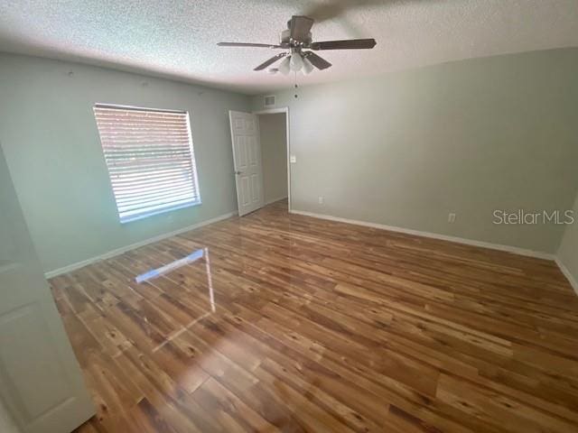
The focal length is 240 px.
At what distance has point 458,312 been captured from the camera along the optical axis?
216 cm

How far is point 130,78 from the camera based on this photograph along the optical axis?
10.9 ft

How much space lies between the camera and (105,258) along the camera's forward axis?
132 inches

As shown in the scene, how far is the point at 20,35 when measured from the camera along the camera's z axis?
6.89ft

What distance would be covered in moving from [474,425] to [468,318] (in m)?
0.99

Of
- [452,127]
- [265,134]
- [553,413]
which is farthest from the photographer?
[265,134]

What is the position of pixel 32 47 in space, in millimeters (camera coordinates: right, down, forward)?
(-2535, -1671, 2354)

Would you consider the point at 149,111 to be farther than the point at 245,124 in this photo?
No

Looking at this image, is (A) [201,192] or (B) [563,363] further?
(A) [201,192]

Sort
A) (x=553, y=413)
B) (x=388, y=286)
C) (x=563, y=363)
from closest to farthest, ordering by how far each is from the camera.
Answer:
(x=553, y=413)
(x=563, y=363)
(x=388, y=286)

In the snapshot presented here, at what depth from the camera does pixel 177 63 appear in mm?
2994

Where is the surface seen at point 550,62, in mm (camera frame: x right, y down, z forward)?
(2976, -1753, 2715)

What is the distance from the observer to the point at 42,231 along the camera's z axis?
2.81 meters

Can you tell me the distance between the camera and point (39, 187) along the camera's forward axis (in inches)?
108

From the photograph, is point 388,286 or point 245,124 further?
point 245,124

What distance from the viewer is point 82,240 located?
3.15 m

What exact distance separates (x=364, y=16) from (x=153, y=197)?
3.65 meters

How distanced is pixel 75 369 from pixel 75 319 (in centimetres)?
117

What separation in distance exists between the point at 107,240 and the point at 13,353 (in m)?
2.64

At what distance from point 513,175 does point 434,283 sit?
192 cm

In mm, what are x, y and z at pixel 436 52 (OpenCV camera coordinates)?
(1748, -1941, 2824)

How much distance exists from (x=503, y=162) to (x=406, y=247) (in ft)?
5.39

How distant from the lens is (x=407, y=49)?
8.80 feet
